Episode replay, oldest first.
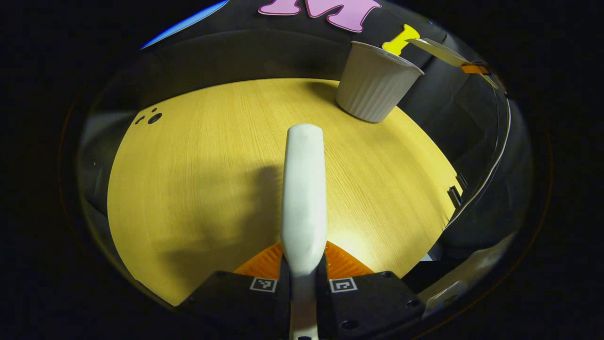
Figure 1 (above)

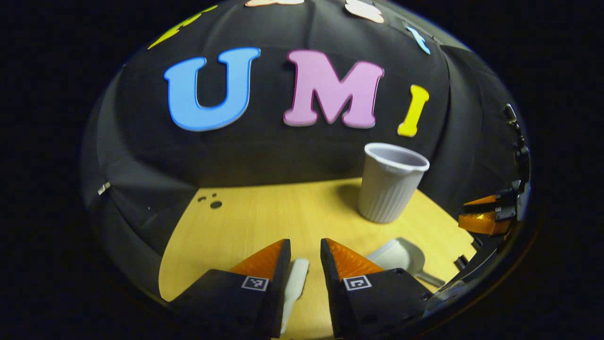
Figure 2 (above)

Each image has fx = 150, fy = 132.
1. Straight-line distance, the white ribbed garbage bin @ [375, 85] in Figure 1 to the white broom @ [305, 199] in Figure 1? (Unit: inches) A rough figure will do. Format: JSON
{"value_in": 12}
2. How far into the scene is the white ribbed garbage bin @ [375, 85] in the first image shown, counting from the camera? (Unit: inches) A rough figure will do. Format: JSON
{"value_in": 9}
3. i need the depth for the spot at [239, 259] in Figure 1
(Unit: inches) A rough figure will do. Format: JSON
{"value_in": 6}
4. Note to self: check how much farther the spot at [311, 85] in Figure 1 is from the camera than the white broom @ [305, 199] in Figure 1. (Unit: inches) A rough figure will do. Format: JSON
{"value_in": 11}
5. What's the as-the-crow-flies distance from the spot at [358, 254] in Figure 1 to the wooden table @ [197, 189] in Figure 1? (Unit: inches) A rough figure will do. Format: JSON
{"value_in": 10}
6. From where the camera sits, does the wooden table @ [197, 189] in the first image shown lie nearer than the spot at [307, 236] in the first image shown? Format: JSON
{"value": false}
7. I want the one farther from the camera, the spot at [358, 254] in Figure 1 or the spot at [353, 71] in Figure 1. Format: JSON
{"value": "spot at [353, 71] in Figure 1"}
